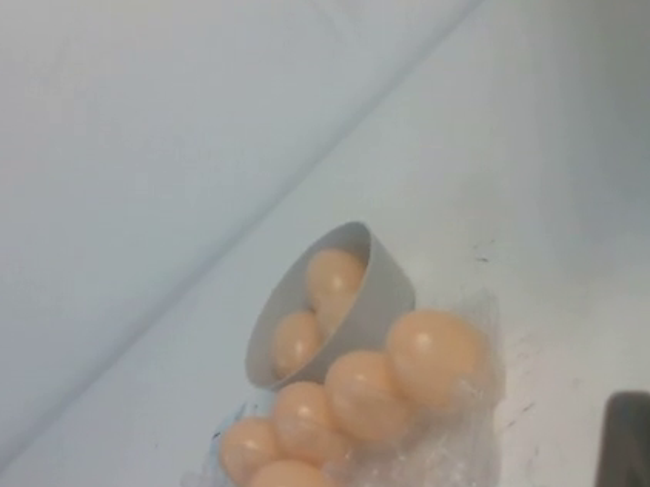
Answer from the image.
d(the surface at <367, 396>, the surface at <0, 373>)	27 inches.
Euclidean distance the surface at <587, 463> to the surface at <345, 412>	5 inches.
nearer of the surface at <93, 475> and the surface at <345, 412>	The surface at <345, 412>.
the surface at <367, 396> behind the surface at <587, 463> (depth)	4 inches.
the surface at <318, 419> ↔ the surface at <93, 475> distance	18 inches.
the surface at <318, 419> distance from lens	19 inches.
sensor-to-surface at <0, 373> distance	40 inches.
